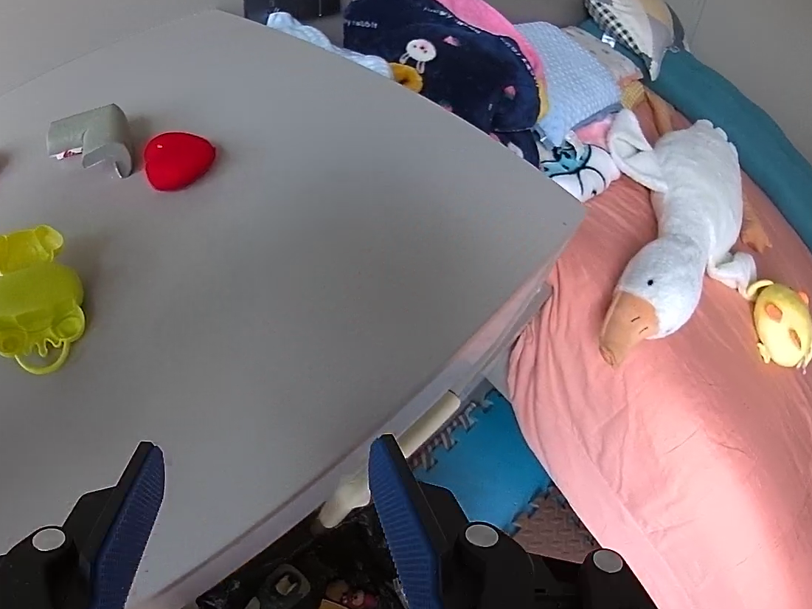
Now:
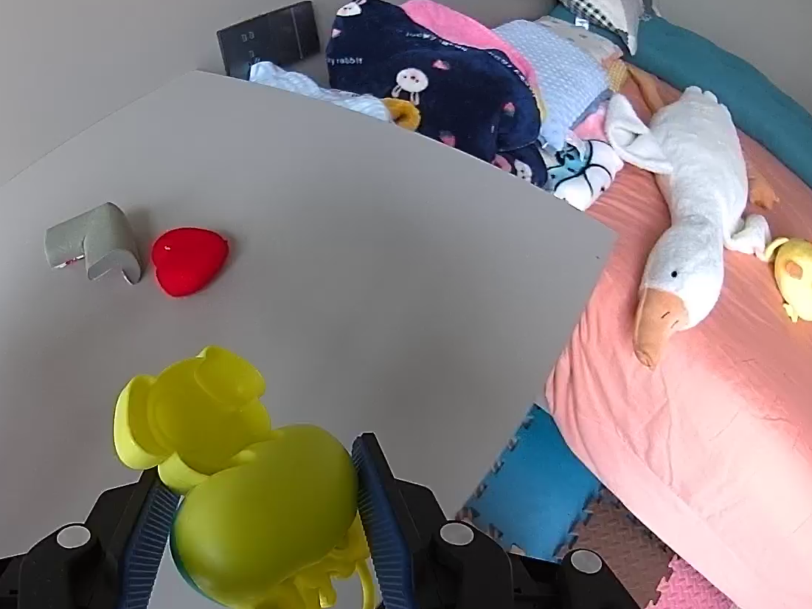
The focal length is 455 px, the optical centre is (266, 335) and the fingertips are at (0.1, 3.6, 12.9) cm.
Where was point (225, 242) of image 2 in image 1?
[213, 150]
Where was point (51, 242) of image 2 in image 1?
[54, 133]
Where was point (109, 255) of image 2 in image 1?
[106, 145]
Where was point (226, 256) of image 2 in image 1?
[212, 162]
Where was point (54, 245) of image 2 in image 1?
[56, 135]
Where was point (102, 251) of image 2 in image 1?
[99, 142]
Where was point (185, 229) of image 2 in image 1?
[179, 133]
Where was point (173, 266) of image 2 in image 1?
[162, 163]
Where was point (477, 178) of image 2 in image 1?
[463, 139]
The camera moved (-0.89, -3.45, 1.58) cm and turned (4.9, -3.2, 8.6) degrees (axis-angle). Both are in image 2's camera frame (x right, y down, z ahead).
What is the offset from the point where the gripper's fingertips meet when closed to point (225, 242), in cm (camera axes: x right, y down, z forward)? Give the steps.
Same point in image 1: (213, 150)
Lens distortion: too large to triangulate
Depth ≈ 26.6 cm
Right of the camera = (x − centre x) × depth / focal length = (225 − 266) × 26.6 / 455 = -2.4 cm
Down from the camera = (y − centre y) × depth / focal length = (242 − 335) × 26.6 / 455 = -5.4 cm
Offset = (right, down, depth) − fingertips = (-2.4, -5.4, 26.6) − (0.1, 3.6, 12.9) = (-2.5, -9.0, 13.7) cm
Would the fingertips close on that exact spot? no
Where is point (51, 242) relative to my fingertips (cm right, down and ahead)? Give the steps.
Same point in image 1: (54, 133)
Lens distortion: too large to triangulate
Depth ≈ 27.8 cm
Right of the camera ≈ -14.5 cm
Down from the camera ≈ -6.3 cm
Offset = (right, down, depth) − fingertips = (-14.5, -6.3, 27.8) − (0.1, 3.6, 12.9) = (-14.6, -9.9, 14.9) cm
Would the fingertips close on that exact spot? no
